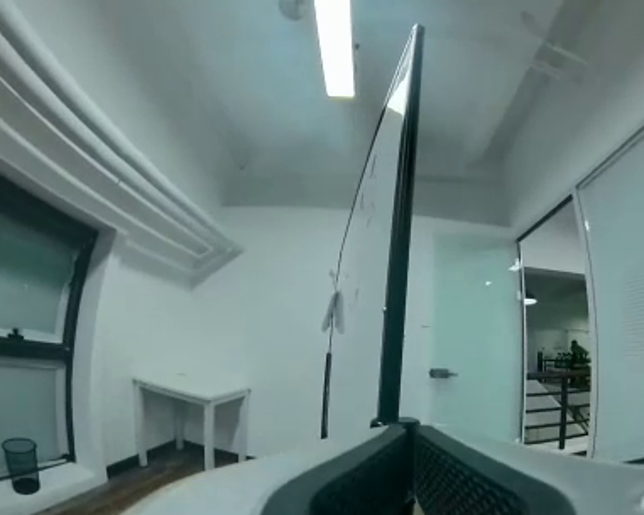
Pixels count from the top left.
Q1. What distance separates point (555, 304) from the camera? Reply in plain English.
A1. From the viewpoint of this photo, point (555, 304) is 7.0 feet away.

Q2. Which one's further back, point (286, 247) or point (507, 304)? Reply in plain English.
A2. Between point (286, 247) and point (507, 304), the greater distance from the camera belongs to point (286, 247).

Q3. From this vantage point, how far off is point (435, 298)? Reply in plain English.
A3. Point (435, 298) appears at a camera distance of 6.8 feet.

Q4. Which lies at the greater depth: point (455, 95) or point (469, 401)? Reply in plain English.
A4. In this photo, of point (455, 95) and point (469, 401), the more distant one is point (455, 95).

